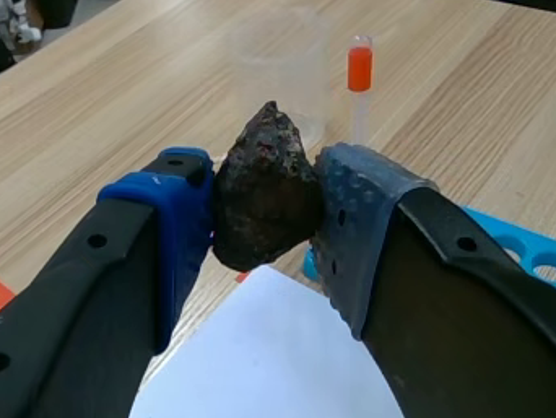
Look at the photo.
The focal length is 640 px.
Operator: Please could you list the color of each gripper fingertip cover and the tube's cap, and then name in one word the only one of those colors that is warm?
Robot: Orange
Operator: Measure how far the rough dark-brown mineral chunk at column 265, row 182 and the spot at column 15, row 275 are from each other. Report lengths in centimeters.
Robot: 35.3 cm
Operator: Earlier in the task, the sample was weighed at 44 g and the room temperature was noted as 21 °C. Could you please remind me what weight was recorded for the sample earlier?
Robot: The sample's recorded weight was 44 g.
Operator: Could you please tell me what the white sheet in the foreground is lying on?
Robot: The white sheet is lying on the wooden table.
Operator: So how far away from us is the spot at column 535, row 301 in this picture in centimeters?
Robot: 9.2 cm
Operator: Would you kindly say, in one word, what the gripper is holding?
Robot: Rock
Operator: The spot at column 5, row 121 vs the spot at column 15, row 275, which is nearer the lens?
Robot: the spot at column 15, row 275
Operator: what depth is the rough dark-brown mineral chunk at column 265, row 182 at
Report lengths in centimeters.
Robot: 14.2 cm
